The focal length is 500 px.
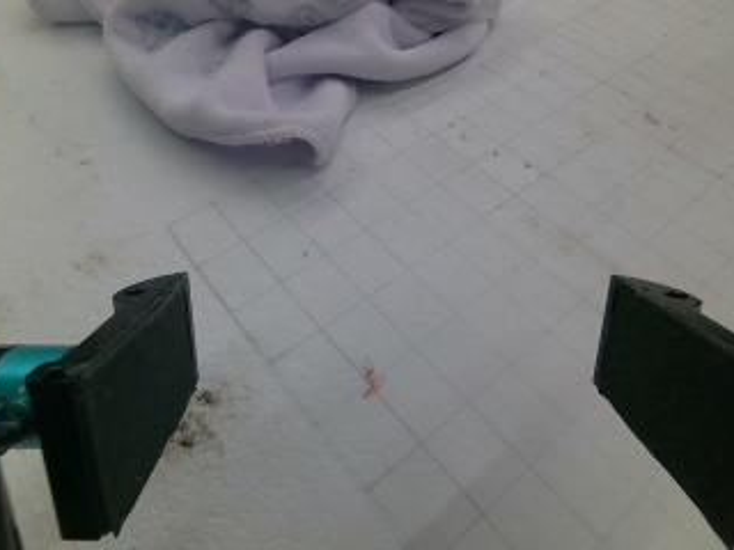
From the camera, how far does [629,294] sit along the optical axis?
94 millimetres

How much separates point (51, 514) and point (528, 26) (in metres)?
0.311

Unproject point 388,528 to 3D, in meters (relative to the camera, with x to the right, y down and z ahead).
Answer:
(0.006, 0.066, 0.130)

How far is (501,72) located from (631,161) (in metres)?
0.080

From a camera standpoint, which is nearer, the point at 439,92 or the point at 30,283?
the point at 30,283

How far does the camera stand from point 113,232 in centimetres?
18.2

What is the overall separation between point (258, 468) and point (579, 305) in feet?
0.388

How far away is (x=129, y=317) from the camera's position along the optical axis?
0.079 metres

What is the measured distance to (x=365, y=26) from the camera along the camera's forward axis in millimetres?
228

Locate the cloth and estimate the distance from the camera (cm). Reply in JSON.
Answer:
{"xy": [262, 56], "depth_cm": 22.0}

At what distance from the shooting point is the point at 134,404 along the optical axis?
0.074 metres

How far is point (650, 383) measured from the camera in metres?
0.086

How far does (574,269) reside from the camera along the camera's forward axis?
18.4cm

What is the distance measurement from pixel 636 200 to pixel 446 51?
4.53 inches

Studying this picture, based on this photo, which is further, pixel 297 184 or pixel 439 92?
pixel 439 92

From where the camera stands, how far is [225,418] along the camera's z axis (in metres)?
0.144

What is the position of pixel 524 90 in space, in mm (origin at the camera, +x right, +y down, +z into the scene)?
(77, -91, 247)

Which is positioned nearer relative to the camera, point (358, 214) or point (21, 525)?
point (21, 525)
